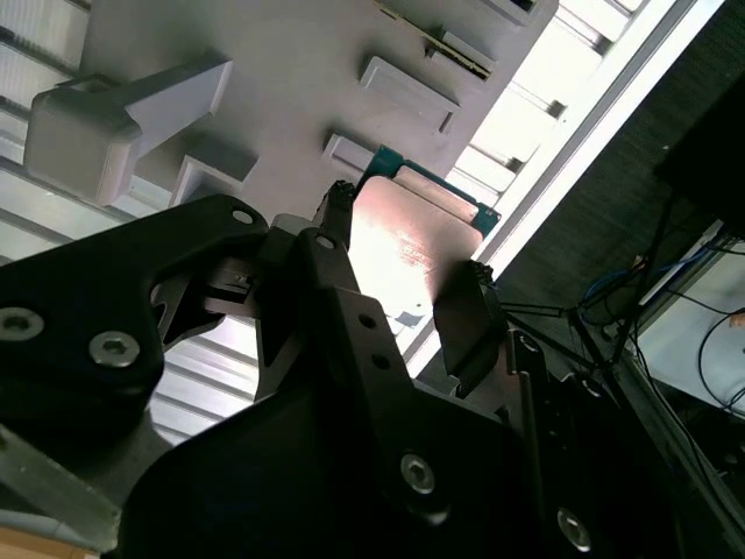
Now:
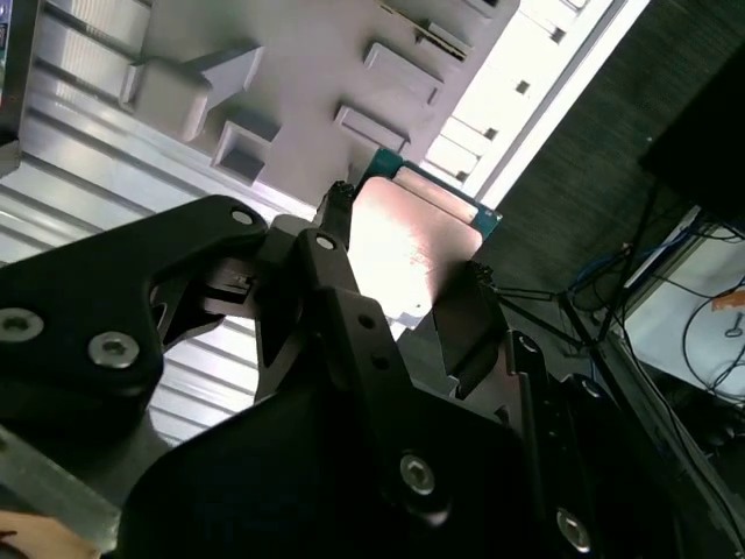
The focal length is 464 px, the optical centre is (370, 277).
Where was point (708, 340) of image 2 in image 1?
[725, 357]
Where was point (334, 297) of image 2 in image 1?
on the gripper
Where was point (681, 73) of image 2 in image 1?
[701, 78]
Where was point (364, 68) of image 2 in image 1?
[360, 87]
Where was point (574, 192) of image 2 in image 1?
[585, 203]
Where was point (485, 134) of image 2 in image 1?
[508, 165]
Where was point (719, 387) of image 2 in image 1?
[736, 405]
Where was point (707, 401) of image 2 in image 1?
[722, 419]
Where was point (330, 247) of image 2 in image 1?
on the gripper
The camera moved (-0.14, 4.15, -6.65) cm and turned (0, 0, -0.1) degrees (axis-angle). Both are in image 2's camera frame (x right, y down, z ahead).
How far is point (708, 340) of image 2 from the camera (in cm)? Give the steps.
In image 1: (725, 357)
Lens distortion: small
Corrected for the turn = (725, 357) rotated by (0, 0, 0.1) degrees = (725, 358)
Disparity in y = 358 - 340 = 18 px
Pixels from centre = 358 - 277 = 81 px
Depth = (focal length × move down - pixels from centre × move ahead) / disparity = (464 × 4.15 - 81 × (-6.65)) / 18 = (1925.6 - (-538.65)) / 18 = 2464.25 / 18 = 136.9 cm
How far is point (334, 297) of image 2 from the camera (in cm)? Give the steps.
In image 1: it moves with the camera, so can't triangulate
Depth ≈ 8.8 cm
